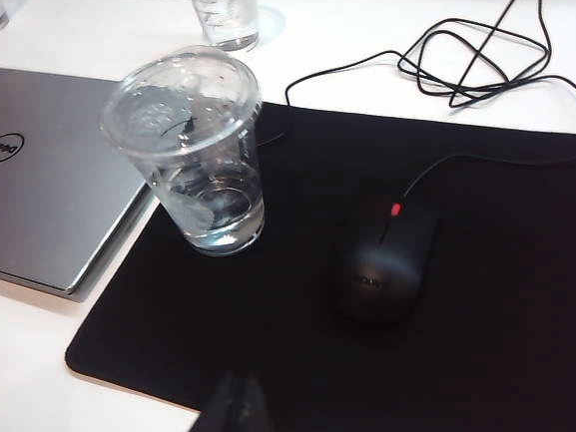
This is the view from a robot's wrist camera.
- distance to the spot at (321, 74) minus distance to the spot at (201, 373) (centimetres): 19
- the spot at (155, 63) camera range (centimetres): 29
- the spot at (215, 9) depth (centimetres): 47
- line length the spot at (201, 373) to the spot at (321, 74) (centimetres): 33
